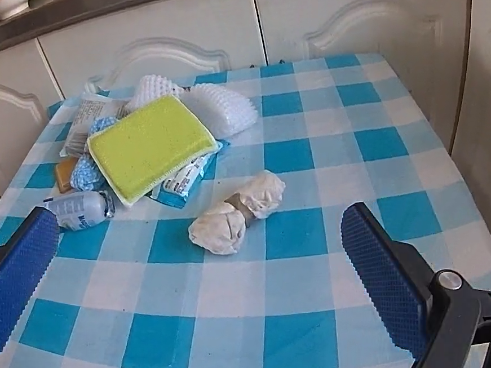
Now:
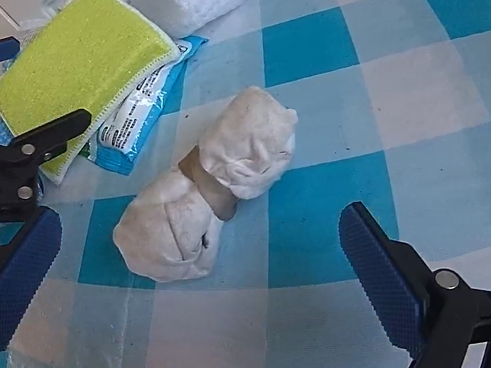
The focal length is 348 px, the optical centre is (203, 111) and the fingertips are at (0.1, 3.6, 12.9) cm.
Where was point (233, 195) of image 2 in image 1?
[253, 216]
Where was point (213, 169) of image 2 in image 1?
[246, 202]
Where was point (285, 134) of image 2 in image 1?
[279, 192]
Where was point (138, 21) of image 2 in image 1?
[198, 125]
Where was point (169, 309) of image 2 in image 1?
[212, 270]
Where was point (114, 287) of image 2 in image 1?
[176, 263]
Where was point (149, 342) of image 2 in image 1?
[201, 287]
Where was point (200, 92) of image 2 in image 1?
[227, 171]
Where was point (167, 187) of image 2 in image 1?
[224, 208]
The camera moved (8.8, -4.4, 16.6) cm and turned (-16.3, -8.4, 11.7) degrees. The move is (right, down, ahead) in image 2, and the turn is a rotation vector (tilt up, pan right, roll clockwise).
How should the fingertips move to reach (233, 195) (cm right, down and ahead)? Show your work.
Same point in image 1: (253, 216)
Lens distortion: small
With the camera's turn undone = (253, 216) rotated by (16.3, 8.4, -11.7) degrees = (314, 99)
Disparity in y = 99 - 195 = -96 px
Pixels from centre = 99 - 111 = -12 px
Depth = (focal length × move down - pixels from centre × move ahead) / disparity = (348 × (-4.4) - (-12) × 16.6) / (-96) = (-1531.2 - (-199.2)) / (-96) = -1332 / (-96) = 13.9 cm
Right of the camera = (x - centre x) × depth / focal length = (233 - 203) × 13.9 / 348 = 1.2 cm
Down from the camera = (y - centre y) × depth / focal length = (195 - 111) × 13.9 / 348 = 3.4 cm
Offset = (right, down, depth) - fingertips = (1.2, 3.4, 13.9) - (0.1, 3.6, 12.9) = (1.1, -0.2, 1.0) cm
Would closing now pinch that exact spot? maybe
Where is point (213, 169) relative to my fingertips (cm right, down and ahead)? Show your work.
Same point in image 1: (246, 202)
Lens distortion: small
With the camera's turn undone = (246, 202) rotated by (16.3, 8.4, -11.7) degrees = (305, 87)
Disparity in x = 305 - 213 = 92 px
Pixels from centre = 305 - 203 = 102 px
Depth = (focal length × move right - pixels from centre × move ahead) / disparity = (348 × 8.8 - 102 × 16.6) / 92 = (3062.4 - 1693.2) / 92 = 1369.2 / 92 = 14.9 cm
Right of the camera = (x - centre x) × depth / focal length = (213 - 203) × 14.9 / 348 = 0.4 cm
Down from the camera = (y - centre y) × depth / focal length = (169 - 111) × 14.9 / 348 = 2.5 cm
Offset = (right, down, depth) - fingertips = (0.4, 2.5, 14.9) - (0.1, 3.6, 12.9) = (0.3, -1.1, 2.0) cm
Would closing now pinch that exact spot? no
